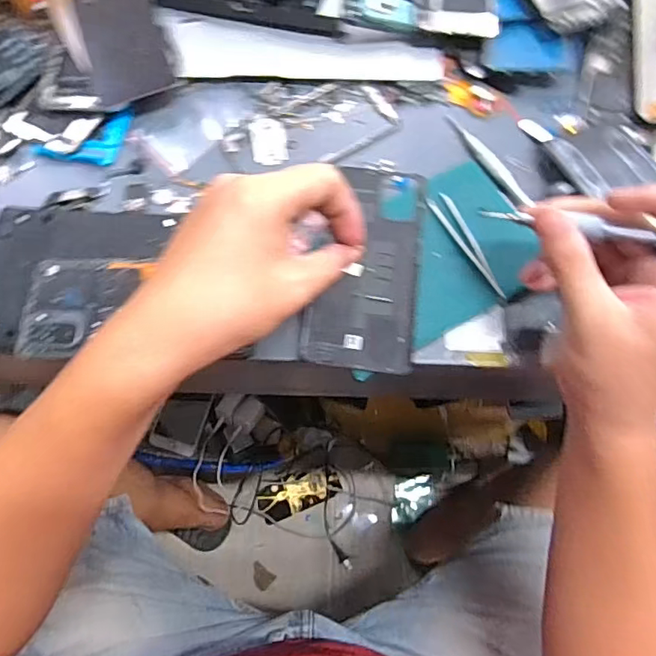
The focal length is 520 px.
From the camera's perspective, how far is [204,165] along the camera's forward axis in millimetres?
417

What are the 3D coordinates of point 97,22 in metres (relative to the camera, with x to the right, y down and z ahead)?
(-0.206, -0.274, 0.437)

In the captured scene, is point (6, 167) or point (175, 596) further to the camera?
point (175, 596)

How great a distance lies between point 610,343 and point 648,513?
11.8cm

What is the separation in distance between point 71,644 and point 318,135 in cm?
50.6

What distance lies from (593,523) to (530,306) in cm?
14.3

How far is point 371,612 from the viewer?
22.41 inches

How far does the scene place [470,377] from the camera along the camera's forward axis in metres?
0.94

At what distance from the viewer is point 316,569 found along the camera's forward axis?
3.252 feet

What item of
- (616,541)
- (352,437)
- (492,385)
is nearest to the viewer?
(616,541)

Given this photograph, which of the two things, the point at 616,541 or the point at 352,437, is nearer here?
the point at 616,541

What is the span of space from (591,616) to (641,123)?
0.36 meters

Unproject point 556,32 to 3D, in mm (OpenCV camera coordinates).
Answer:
(197, -256, 429)

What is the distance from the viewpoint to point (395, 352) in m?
0.35

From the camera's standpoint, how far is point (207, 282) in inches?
9.98

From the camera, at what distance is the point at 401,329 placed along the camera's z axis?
35.4 cm

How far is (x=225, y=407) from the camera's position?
2.662 feet

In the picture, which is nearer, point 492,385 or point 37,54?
point 37,54

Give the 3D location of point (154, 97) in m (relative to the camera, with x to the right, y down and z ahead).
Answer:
(-0.150, -0.201, 0.432)

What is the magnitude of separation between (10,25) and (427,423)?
865 millimetres

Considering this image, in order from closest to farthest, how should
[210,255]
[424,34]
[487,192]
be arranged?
[210,255] < [487,192] < [424,34]

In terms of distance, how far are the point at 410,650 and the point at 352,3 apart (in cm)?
59.5

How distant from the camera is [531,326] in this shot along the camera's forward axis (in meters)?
0.37
